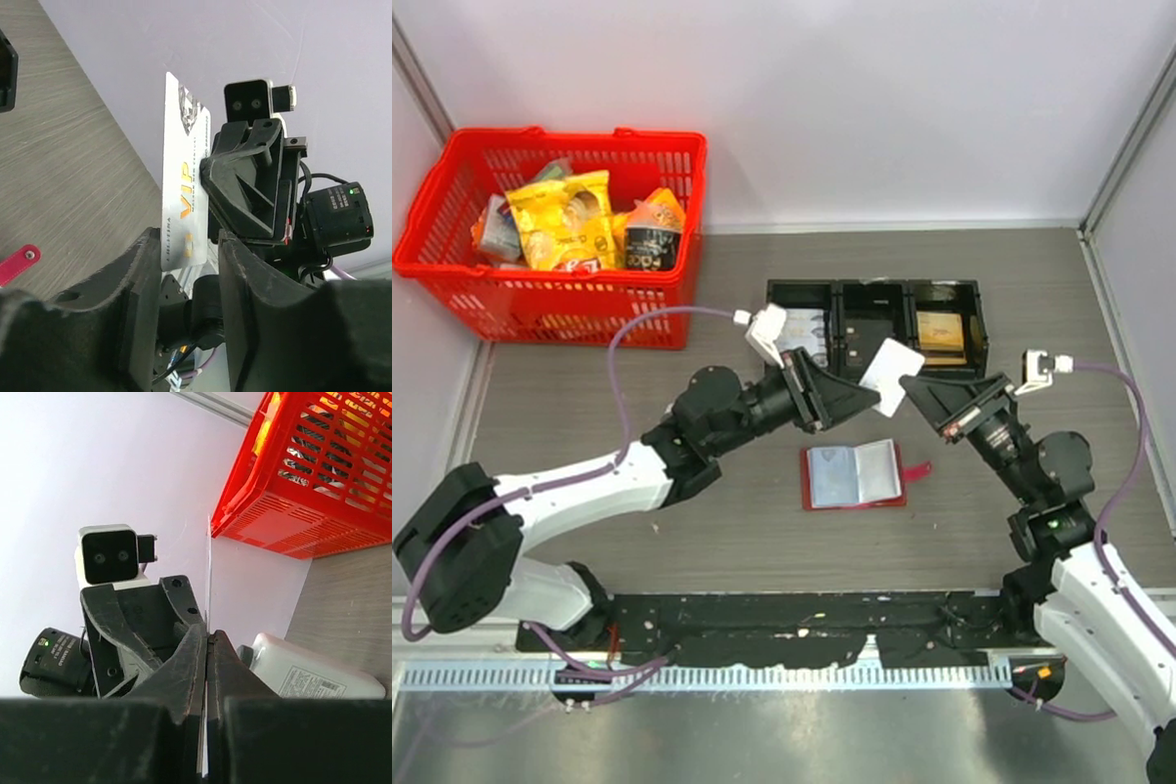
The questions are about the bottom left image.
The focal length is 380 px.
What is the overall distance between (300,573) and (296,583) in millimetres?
25

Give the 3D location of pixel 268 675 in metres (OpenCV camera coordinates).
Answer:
(0.081, 0.097, 0.423)

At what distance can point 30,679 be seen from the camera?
1.033 ft

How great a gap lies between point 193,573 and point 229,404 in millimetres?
411

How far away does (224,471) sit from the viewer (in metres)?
0.902

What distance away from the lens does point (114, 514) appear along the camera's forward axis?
86.2 centimetres

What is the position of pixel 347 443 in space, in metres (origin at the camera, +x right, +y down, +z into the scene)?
(0.200, -0.189, 0.493)

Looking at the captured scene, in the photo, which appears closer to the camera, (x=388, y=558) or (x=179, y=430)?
(x=388, y=558)

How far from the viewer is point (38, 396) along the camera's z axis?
84.6cm

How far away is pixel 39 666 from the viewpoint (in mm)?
313

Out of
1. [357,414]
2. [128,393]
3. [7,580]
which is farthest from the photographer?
[128,393]

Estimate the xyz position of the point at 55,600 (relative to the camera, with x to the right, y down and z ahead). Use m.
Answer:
(-0.295, 0.027, 0.823)

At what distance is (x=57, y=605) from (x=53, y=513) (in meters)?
0.197

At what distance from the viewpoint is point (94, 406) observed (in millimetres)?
868

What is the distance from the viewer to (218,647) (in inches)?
4.68

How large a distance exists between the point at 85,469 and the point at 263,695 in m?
0.862

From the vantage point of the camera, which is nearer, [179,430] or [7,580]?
[7,580]

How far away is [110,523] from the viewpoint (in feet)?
2.792

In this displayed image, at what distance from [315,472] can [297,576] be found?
1.442 ft

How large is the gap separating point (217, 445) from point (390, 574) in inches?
21.41

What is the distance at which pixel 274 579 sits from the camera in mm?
893

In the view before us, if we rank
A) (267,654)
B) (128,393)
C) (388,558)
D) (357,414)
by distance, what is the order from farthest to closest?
(128,393)
(388,558)
(357,414)
(267,654)
